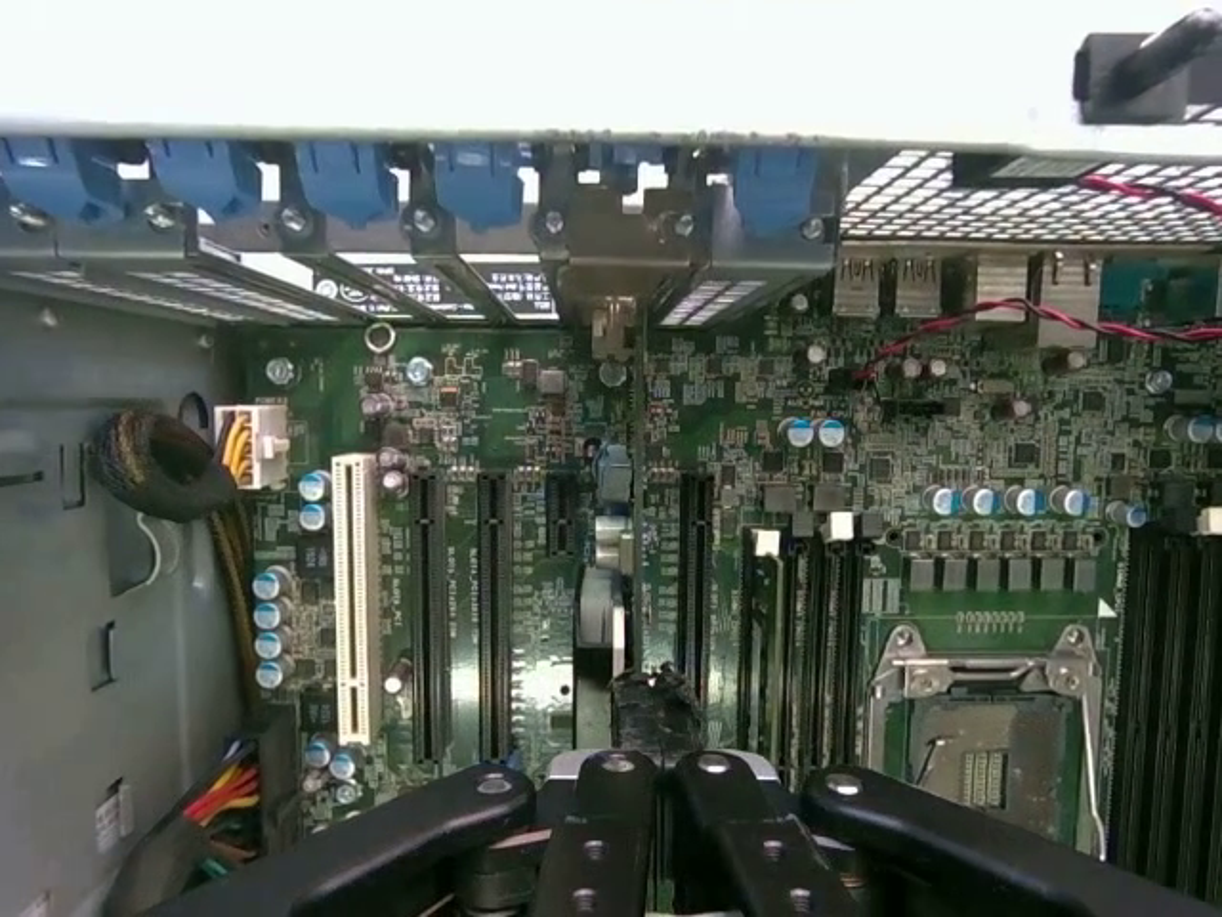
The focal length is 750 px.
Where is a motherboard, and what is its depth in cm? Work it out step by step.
Pixel: (829, 526)
Edges: (257, 541), (1130, 573)
Apparent span = sqrt((1130 - 257)^2 + (573 - 541)^2) = 874 px
Real span ≈ 27.4 cm
Distance = focal length * real span / apparent span = 750 * 27.4 / 874 = 23.5 cm
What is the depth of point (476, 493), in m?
0.229
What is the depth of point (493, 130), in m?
0.077
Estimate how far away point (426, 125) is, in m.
0.077
